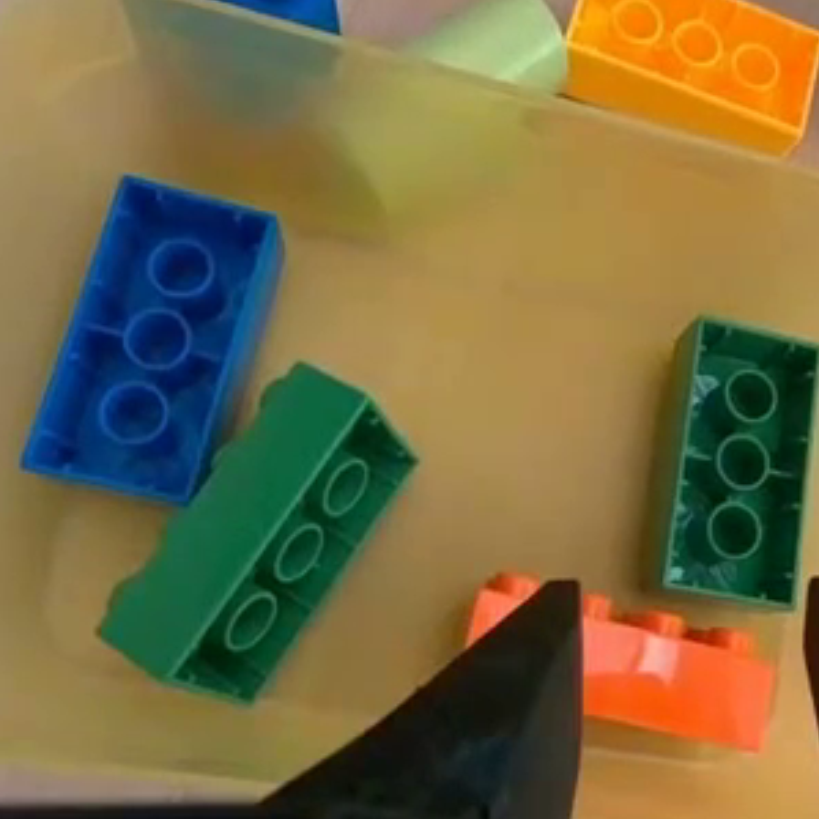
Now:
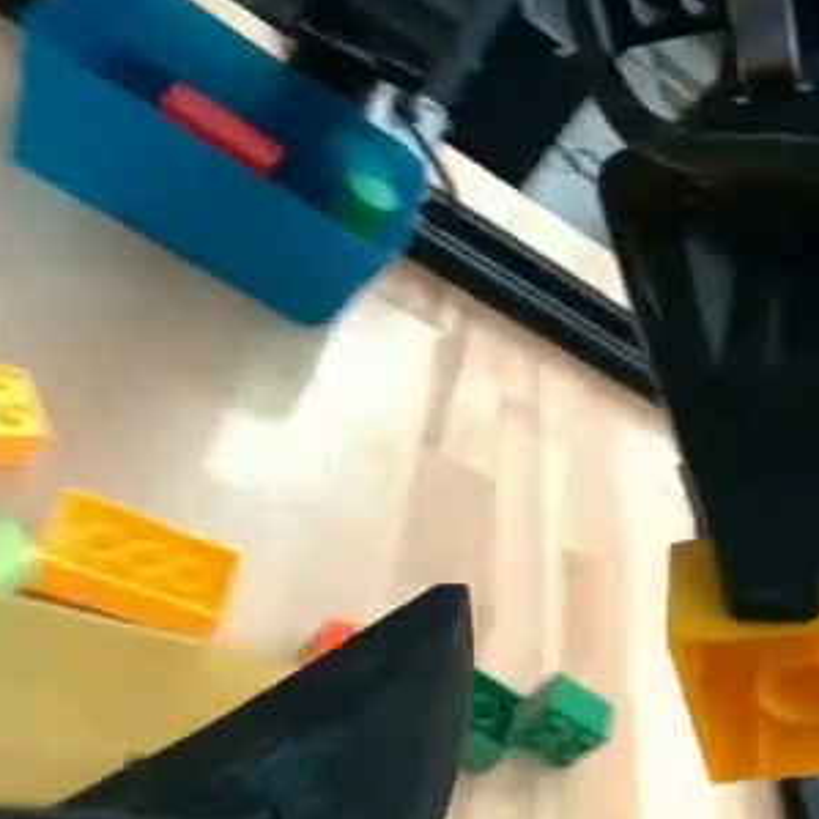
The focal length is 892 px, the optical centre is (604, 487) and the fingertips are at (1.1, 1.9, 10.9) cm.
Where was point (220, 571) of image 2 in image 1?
[796, 63]
